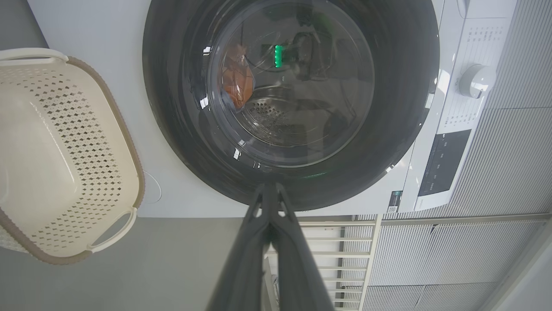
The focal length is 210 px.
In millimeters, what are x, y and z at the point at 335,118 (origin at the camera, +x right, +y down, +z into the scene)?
(118, -95, 420)

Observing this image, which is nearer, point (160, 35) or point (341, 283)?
point (160, 35)

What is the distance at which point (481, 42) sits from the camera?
0.327 meters

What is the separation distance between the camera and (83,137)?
40.4cm

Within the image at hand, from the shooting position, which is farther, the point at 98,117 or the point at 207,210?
the point at 207,210

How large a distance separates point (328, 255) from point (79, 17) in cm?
190.3

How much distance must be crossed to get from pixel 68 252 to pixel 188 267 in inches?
24.38

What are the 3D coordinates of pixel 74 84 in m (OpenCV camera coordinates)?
(-0.353, -0.142, 0.349)

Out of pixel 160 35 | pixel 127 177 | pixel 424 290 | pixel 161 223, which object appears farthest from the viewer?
pixel 424 290

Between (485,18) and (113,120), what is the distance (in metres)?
0.668

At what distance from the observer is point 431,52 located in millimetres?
307

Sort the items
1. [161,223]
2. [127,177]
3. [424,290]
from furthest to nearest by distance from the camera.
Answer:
[424,290], [161,223], [127,177]

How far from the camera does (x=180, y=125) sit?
38.3 centimetres

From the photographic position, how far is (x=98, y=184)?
0.439m

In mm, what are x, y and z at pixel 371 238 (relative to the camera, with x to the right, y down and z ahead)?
(716, 549, 1578)

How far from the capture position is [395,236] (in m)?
1.552

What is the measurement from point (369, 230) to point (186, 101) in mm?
1612

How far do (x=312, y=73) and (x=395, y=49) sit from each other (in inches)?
5.82

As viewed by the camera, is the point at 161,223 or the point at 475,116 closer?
the point at 475,116

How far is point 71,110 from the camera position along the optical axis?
377 millimetres

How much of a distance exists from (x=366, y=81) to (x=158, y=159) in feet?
1.496

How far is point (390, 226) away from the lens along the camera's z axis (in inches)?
59.46

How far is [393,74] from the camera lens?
337 millimetres
